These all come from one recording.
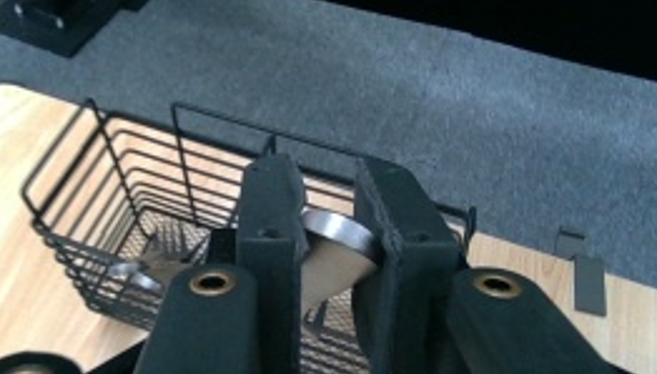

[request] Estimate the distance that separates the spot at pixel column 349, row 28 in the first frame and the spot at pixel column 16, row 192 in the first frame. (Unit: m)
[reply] 1.25 metres
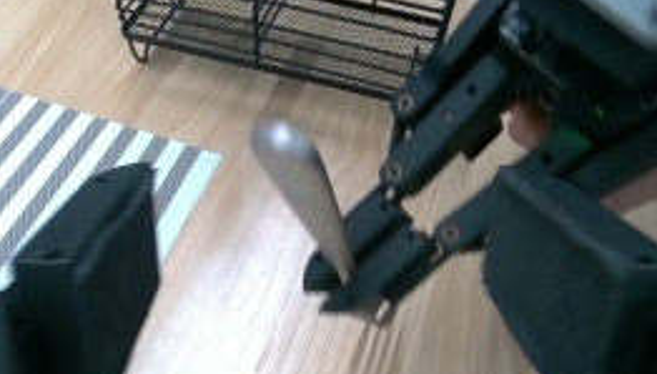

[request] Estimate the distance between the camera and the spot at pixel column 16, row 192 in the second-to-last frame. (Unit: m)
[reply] 0.40 metres
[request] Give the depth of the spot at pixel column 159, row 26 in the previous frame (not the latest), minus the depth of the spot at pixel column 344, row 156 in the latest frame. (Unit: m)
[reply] 1.15 metres
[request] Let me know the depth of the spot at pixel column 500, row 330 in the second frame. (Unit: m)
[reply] 0.28 metres
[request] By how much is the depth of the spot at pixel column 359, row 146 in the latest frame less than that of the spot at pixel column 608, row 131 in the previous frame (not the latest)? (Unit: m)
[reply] 1.03 metres
